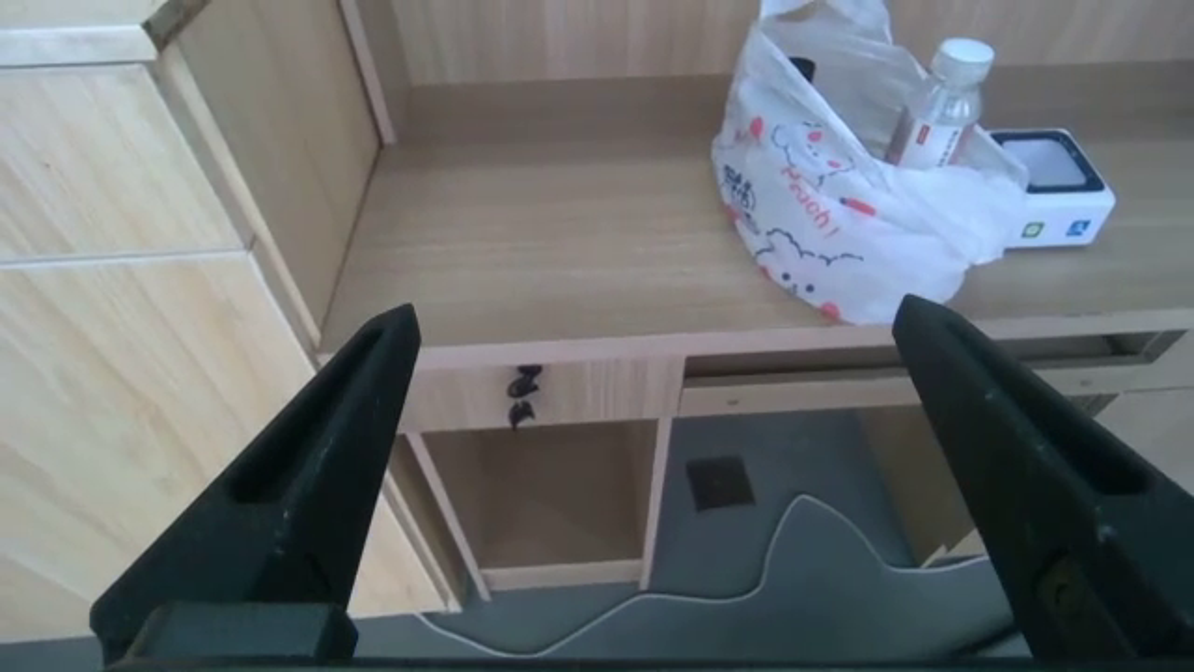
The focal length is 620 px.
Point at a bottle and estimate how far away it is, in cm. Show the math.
Pixel: (943, 109)
Endpoints: (916, 90), (974, 123)
Apparent size = √((974 − 916)² + (123 − 90)²) = 67 px
Physical size ≈ 5.1 cm
Distance from the camera = focal length × physical size / apparent size = 620 × 5.1 / 67 = 47.2 cm
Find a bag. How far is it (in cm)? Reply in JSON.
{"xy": [868, 232], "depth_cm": 47.7}
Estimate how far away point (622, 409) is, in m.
0.596
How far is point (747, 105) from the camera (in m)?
0.547
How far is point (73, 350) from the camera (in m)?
0.457
